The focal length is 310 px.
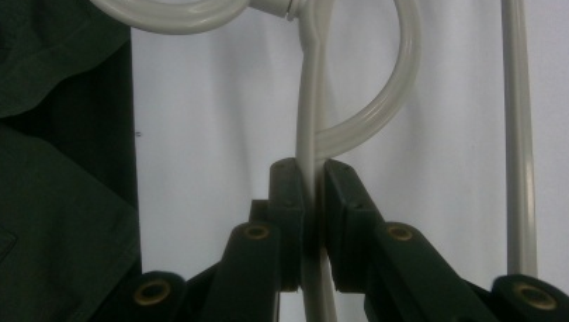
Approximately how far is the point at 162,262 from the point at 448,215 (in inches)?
6.42

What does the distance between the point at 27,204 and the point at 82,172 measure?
1.48 inches

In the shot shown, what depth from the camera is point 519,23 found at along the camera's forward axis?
205mm

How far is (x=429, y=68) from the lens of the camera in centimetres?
19.6

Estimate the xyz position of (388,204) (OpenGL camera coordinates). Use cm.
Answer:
(6.0, -2.5, -17.7)

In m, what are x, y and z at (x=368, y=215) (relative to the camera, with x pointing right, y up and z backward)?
(0.020, -0.013, -0.074)

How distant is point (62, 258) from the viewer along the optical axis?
0.194m

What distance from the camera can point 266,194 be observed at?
16.8cm

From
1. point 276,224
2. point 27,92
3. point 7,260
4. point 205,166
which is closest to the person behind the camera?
point 276,224

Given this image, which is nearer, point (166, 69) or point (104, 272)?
point (166, 69)

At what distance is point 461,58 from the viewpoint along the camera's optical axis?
20.1 cm

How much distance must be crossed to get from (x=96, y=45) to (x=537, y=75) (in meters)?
0.319

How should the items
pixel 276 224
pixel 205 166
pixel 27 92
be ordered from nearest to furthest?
pixel 276 224 < pixel 205 166 < pixel 27 92

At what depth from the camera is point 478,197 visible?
185mm

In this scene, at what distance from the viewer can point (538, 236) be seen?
185 mm

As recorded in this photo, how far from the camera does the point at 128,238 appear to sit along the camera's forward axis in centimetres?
20.2

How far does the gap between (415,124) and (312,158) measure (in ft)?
0.398

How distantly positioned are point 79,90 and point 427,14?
0.250 m

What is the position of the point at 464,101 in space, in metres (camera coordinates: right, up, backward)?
(0.115, 0.038, -0.196)

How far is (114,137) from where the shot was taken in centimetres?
21.6

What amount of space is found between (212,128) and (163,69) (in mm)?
45

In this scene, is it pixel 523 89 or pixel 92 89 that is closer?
pixel 523 89
